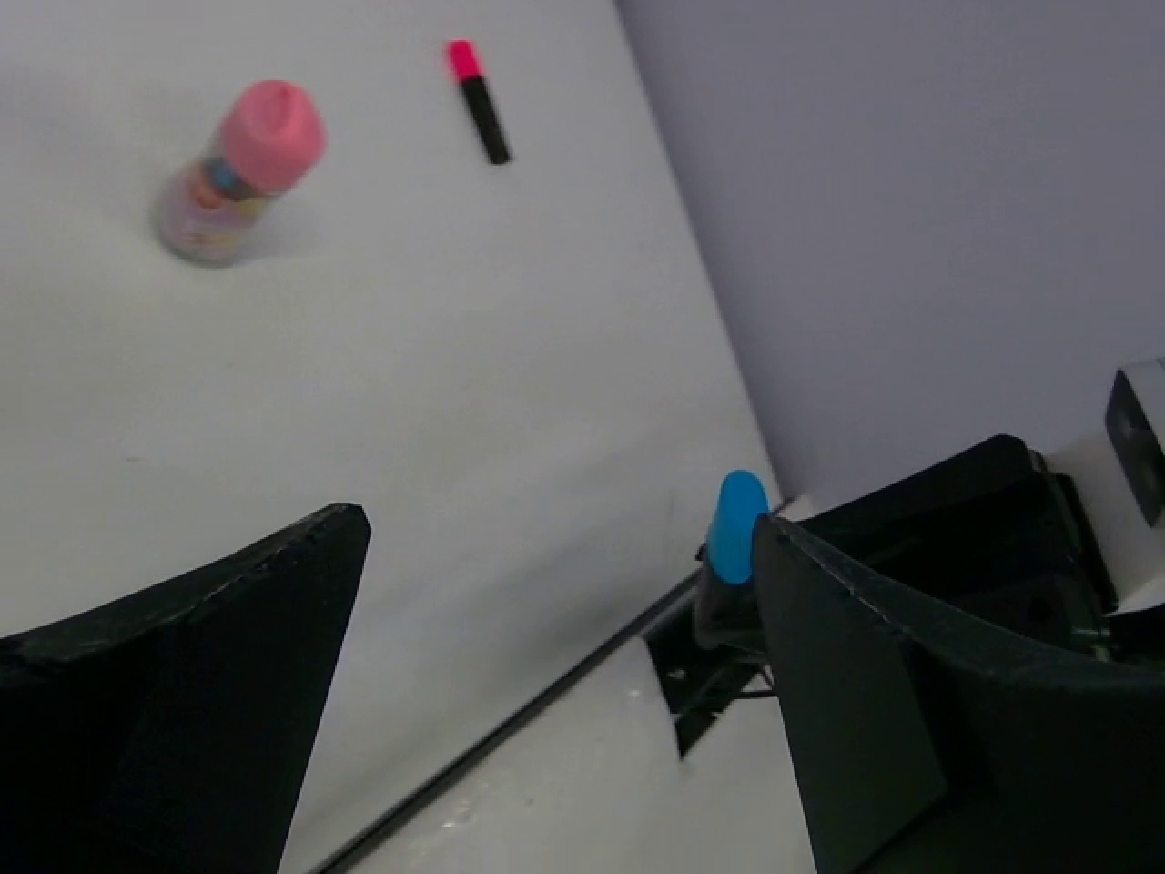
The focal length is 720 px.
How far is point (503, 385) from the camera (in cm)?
57.6
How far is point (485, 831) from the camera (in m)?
0.464
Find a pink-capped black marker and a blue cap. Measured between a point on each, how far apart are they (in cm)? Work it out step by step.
Pink-capped black marker: pixel (479, 102), depth ≈ 61.6 cm
Blue cap: pixel (738, 528), depth ≈ 24.1 cm
Gap across the image ≈ 35.4 cm
Depth gap = 61.6 - 24.1 = 37.5 cm
Total distance = √(gap across the image² + depth gap²) = √(35.4² + 37.5²) = 51.6 cm
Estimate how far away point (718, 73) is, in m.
0.844
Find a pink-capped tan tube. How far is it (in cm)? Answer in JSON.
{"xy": [237, 168], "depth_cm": 34.1}
